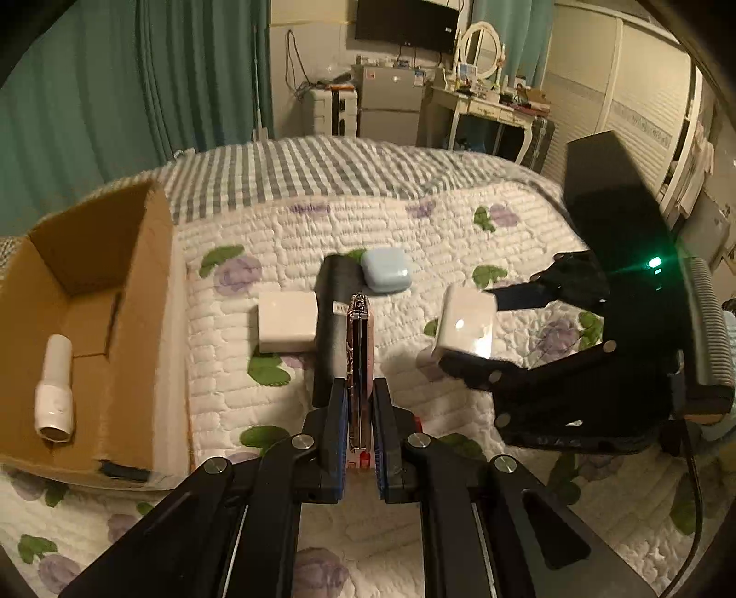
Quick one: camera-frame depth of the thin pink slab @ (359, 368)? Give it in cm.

10

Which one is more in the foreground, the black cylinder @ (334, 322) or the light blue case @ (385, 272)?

black cylinder

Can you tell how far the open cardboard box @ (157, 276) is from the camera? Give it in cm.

15

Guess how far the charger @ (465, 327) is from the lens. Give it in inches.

6

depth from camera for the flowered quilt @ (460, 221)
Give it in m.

0.32

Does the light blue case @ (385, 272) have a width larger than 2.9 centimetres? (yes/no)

Yes.

